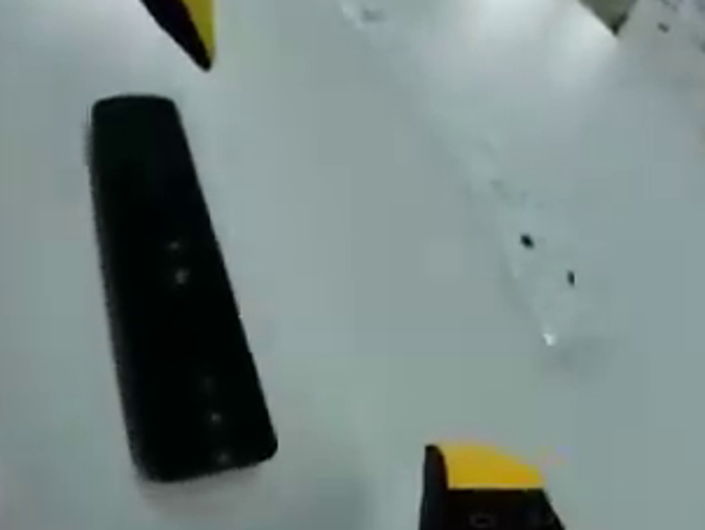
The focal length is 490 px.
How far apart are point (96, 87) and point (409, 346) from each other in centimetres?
17.7

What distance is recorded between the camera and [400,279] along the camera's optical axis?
20.2 cm

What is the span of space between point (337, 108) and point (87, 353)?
0.175 m

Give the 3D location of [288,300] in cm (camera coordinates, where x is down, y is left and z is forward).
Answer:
(1.3, 2.3, 17.5)

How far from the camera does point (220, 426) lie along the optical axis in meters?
0.132

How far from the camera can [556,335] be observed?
22.4 cm

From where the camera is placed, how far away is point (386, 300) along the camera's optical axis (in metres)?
0.194

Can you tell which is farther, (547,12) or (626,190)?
(547,12)

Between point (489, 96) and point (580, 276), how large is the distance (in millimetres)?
144

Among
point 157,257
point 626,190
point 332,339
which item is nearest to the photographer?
point 157,257

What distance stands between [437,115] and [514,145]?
59 mm

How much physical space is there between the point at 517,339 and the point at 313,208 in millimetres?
107

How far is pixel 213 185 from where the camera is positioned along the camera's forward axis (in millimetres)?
190

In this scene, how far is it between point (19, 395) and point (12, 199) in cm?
7.6

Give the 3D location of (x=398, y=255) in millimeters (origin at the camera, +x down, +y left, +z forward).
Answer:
(-4, -19, 209)

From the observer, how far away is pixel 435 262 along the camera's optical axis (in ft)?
0.708

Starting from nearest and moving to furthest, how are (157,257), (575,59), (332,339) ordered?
(157,257) < (332,339) < (575,59)

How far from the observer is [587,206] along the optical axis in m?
0.302

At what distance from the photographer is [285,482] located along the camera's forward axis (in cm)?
14.1

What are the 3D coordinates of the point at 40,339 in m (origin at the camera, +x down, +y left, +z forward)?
(0.026, 0.094, 0.130)

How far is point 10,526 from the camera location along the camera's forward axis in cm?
9.9

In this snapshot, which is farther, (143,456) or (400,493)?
(400,493)

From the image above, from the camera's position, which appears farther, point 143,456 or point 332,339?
point 332,339
